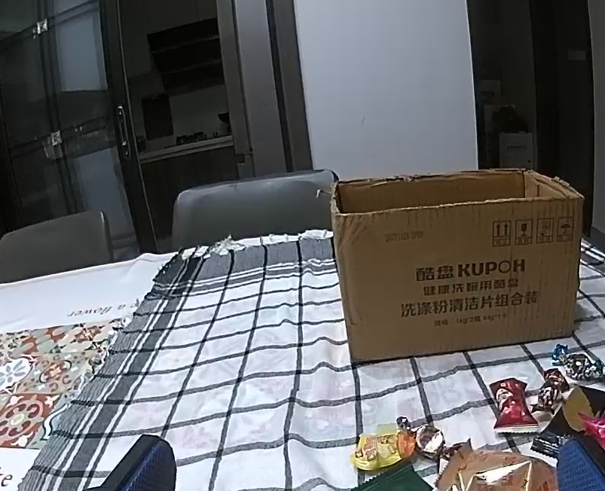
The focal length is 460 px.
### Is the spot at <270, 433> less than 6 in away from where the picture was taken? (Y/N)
N

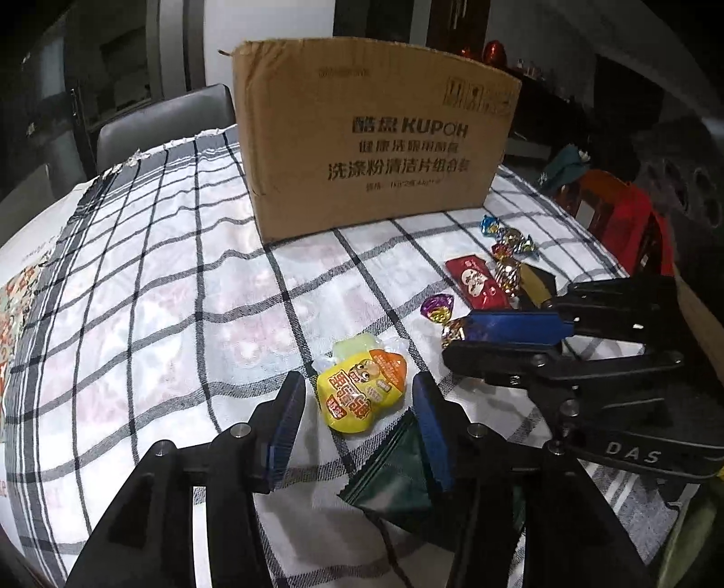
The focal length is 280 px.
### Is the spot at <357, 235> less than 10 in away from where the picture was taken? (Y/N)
Y

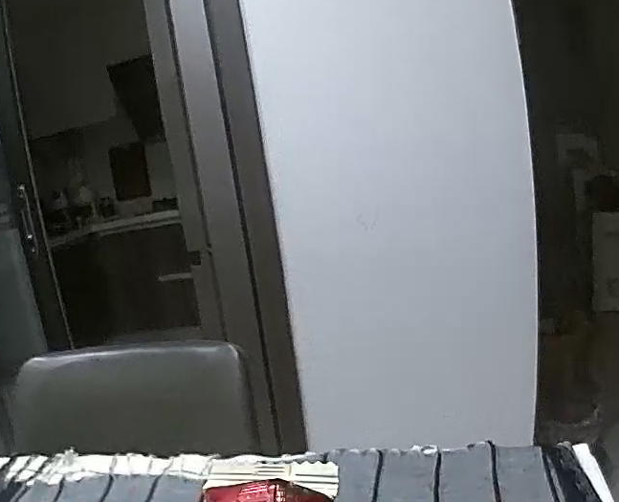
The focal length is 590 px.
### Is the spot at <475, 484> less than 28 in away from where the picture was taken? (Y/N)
Y

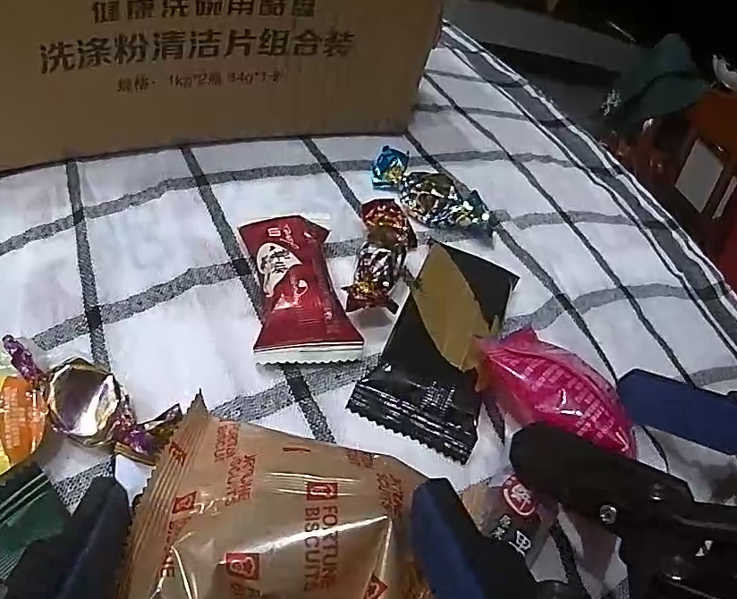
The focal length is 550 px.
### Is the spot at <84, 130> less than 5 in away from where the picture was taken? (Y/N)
N

